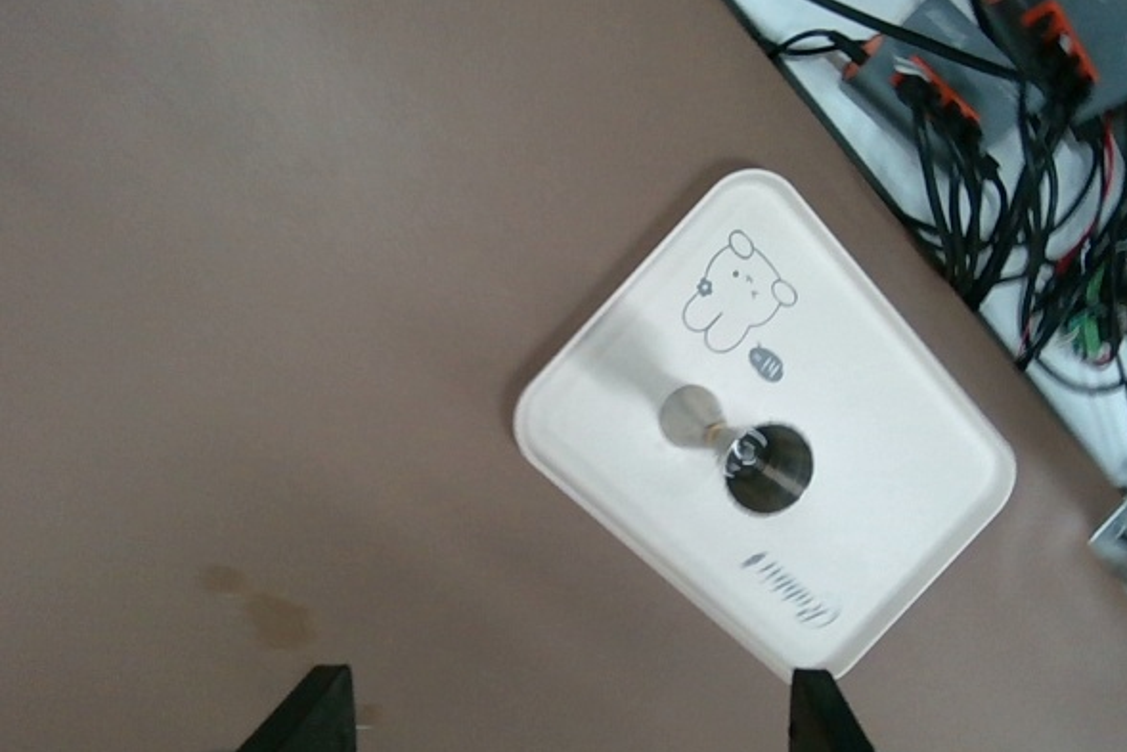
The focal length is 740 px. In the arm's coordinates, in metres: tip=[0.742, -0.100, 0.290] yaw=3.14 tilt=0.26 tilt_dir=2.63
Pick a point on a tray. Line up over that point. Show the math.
Tray: pixel (919, 519)
Where the gripper would land: (489, 440)
Offset right in the image ≈ 0.294 m
Offset up in the image ≈ -0.080 m
Image right, in the arm's axes = (cos(yaw), sin(yaw)) = (cos(3.14), sin(3.14)) = (-1.000, 0.002)
Image up, in the arm's axes = (-sin(yaw), cos(yaw)) = (-0.002, -1.000)
Move = offset right × image right + offset up × image up = 0.294 × (-1.000, 0.002) + (-0.080) × (-0.002, -1.000) = (-0.294, 0.081) m
New position = tip + move = (0.742, -0.100) + (-0.294, 0.081) = (0.448, -0.019) m
Distance to move = √((-0.294)² + 0.081²) = 0.305 m
Lined up to begin with (within 0.02 m)? 0.305 ≥ 0.02, so no
